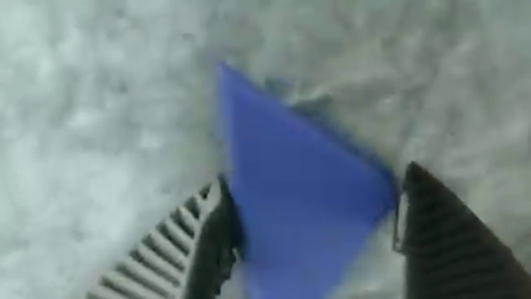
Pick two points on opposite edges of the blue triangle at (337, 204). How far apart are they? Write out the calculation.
True span ≈ 2.9 cm
Edges: (240, 218), (394, 196)
Span in the image = √((394 − 240)² + (218 − 196)²) = 156 px
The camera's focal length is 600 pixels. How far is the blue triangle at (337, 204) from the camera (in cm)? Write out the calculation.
Depth = focal length × true span ÷ span in the image = 600 × 2.9 ÷ 156 = 11.2 cm
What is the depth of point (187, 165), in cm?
11.1
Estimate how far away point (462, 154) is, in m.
0.114
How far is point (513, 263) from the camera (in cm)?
9.6
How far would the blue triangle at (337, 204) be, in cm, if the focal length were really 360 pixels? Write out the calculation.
Depth = focal length × true span ÷ span in the image = 360 × 2.9 ÷ 156 = 6.7 cm
